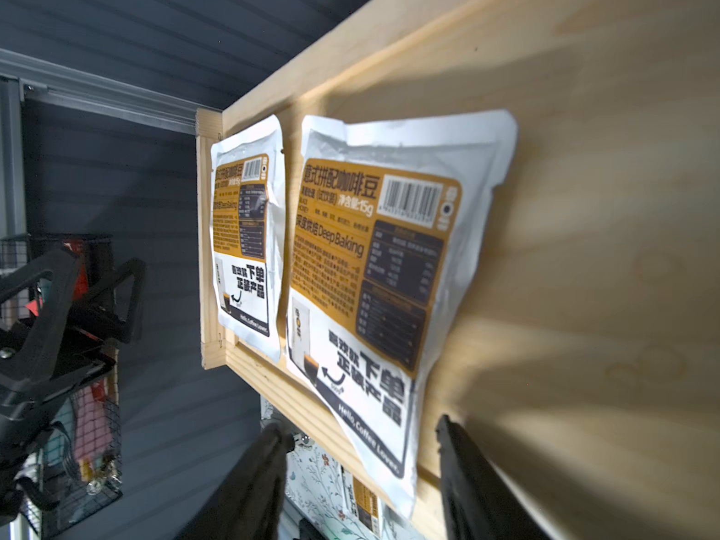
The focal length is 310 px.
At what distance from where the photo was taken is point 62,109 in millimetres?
512

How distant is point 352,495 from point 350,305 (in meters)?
0.472

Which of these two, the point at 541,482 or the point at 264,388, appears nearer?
the point at 541,482

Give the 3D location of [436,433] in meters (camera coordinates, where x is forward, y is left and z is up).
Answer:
(0.101, -0.025, -0.049)

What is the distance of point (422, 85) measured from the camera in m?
0.101

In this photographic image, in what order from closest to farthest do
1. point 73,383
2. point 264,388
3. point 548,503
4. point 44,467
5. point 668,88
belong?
point 668,88
point 548,503
point 264,388
point 73,383
point 44,467

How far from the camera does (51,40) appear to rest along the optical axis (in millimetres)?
431

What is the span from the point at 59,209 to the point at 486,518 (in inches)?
27.57

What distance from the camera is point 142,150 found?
1.930 feet

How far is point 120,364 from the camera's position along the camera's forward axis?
575 millimetres

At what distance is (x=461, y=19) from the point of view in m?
0.091

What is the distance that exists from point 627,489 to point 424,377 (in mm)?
52

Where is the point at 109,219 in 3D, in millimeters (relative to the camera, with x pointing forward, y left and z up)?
(557, 446, 85)

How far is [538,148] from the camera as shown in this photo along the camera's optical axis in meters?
0.076

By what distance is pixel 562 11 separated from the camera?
0.073 m

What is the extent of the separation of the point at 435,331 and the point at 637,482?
0.054 metres

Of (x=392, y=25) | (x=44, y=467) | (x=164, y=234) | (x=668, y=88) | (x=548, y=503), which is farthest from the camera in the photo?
(x=164, y=234)

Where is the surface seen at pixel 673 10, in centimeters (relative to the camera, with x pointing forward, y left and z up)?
(5.9, -6.2, 4.8)

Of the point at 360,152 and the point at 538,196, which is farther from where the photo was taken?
the point at 360,152

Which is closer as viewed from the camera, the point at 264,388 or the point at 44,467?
the point at 264,388

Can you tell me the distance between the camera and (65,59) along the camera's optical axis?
1.547 feet

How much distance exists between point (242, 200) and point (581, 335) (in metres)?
0.166
